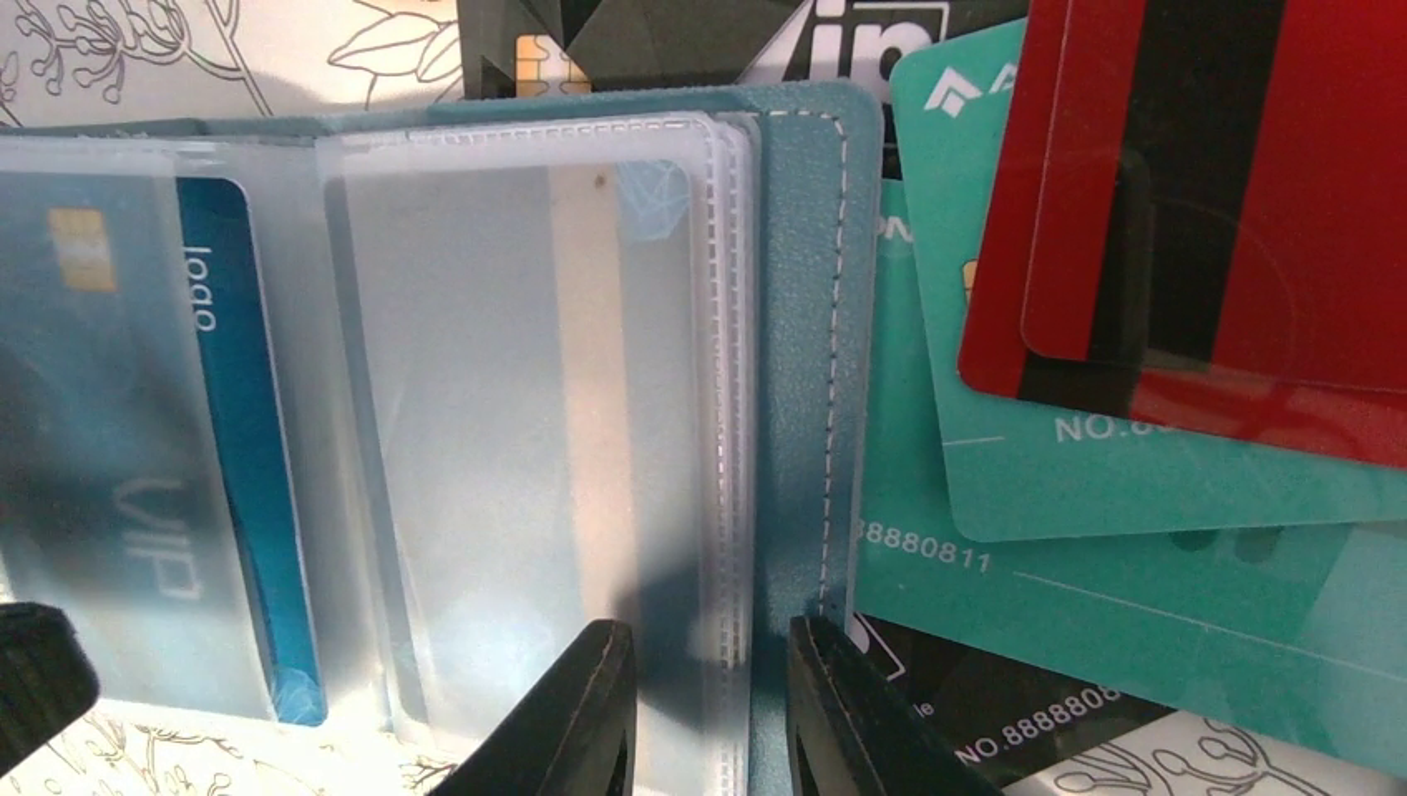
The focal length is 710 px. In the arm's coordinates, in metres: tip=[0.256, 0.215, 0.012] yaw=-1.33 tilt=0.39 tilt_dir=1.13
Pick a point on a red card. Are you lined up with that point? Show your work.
Red card: at (1326, 422)
Where the gripper would land: (721, 657)
Error right in the image ≈ 0.061 m
Error up in the image ≈ 0.035 m
Image right, in the arm's axes = (cos(yaw), sin(yaw)) = (cos(-1.33), sin(-1.33)) = (0.238, -0.971)
Image up, in the arm's axes = (-sin(yaw), cos(yaw)) = (0.971, 0.238)
Move = error right · image right + error up · image up = 0.061 · (0.238, -0.971) + 0.035 · (0.971, 0.238) = (0.049, -0.051) m
New position = tip + move = (0.256, 0.215) + (0.049, -0.051) = (0.305, 0.164) m
Length of the move = √(0.049² + (-0.051)²) = 0.071 m
Lined up (within 0.02 m)? 0.071 ≥ 0.02, so no
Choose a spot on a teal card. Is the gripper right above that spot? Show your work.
Teal card: at (1062, 473)
Where the gripper would land: (721, 657)
Error right in the image ≈ 0.039 m
Error up in the image ≈ 0.029 m
Image right, in the arm's axes = (cos(yaw), sin(yaw)) = (cos(-1.33), sin(-1.33)) = (0.238, -0.971)
Image up, in the arm's axes = (-sin(yaw), cos(yaw)) = (0.971, 0.238)
Move = error right · image right + error up · image up = 0.039 · (0.238, -0.971) + 0.029 · (0.971, 0.238) = (0.037, -0.031) m
New position = tip + move = (0.256, 0.215) + (0.037, -0.031) = (0.293, 0.184) m
Length of the move = √(0.037² + (-0.031)²) = 0.048 m
Lined up (within 0.02 m)? 0.048 ≥ 0.02, so no
